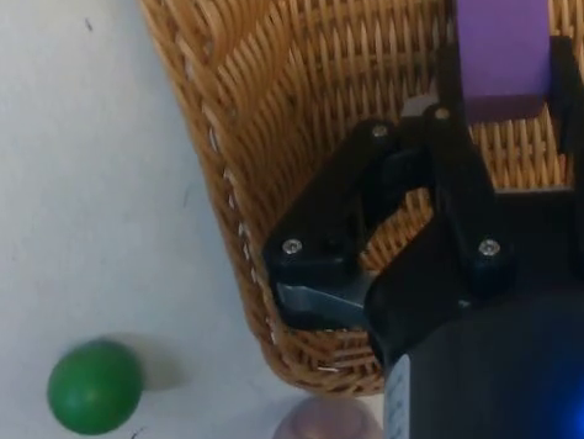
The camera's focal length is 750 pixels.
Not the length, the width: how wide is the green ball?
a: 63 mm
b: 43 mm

b

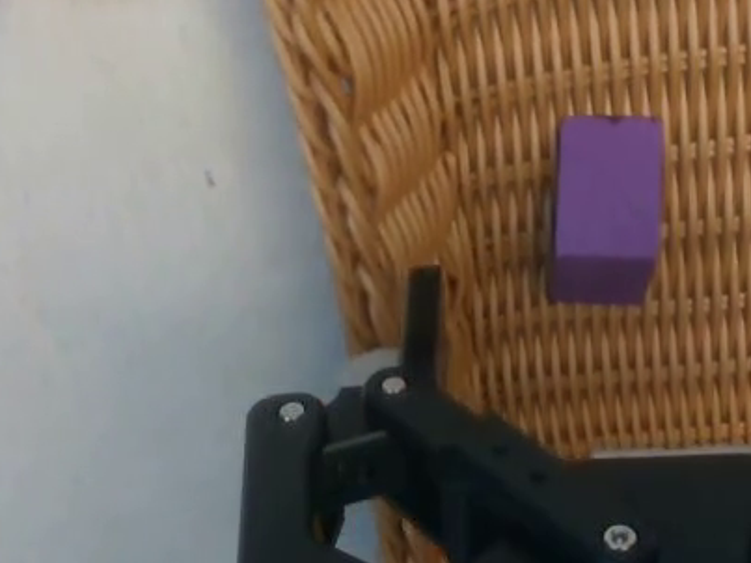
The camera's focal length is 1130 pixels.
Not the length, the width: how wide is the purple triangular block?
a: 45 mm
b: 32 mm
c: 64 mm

b

